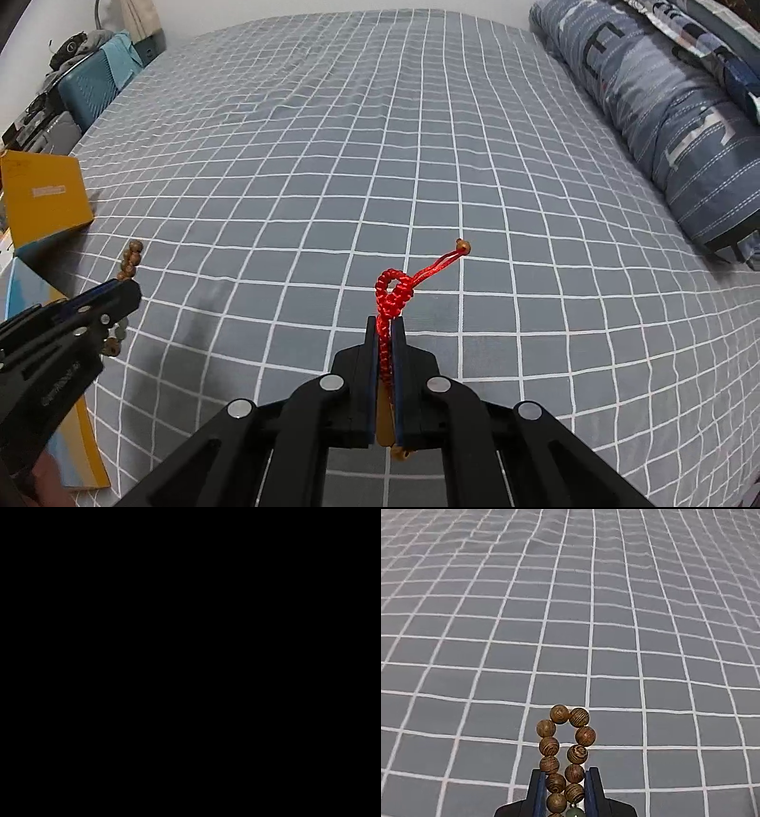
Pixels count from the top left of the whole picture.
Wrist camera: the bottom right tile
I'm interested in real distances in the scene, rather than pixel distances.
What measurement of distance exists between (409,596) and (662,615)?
0.312m

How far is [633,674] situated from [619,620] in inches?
3.24

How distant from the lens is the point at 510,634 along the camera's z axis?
32.0cm

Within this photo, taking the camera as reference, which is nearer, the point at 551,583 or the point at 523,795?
the point at 523,795

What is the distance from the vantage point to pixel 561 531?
1.636 ft

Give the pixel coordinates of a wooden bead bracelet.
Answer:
(566,749)

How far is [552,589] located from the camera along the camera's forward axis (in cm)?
38.4

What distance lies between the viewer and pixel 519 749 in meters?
0.232

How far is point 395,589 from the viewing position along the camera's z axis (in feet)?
1.195

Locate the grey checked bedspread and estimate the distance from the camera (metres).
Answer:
[515, 600], 0.363 metres

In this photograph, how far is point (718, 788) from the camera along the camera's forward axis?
223 mm

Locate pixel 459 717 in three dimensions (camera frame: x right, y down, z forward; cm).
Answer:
(-9.1, 4.3, 24.6)

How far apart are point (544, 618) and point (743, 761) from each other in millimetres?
246

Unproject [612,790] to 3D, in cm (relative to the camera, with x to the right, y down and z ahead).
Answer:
(3.2, 9.2, 21.6)

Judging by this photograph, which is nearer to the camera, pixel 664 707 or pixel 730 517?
pixel 664 707

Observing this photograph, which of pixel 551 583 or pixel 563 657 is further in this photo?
pixel 551 583

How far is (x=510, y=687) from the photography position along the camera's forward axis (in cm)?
27.4

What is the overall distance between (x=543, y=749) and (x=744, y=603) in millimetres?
440

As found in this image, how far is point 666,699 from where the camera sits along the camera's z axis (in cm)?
28.2
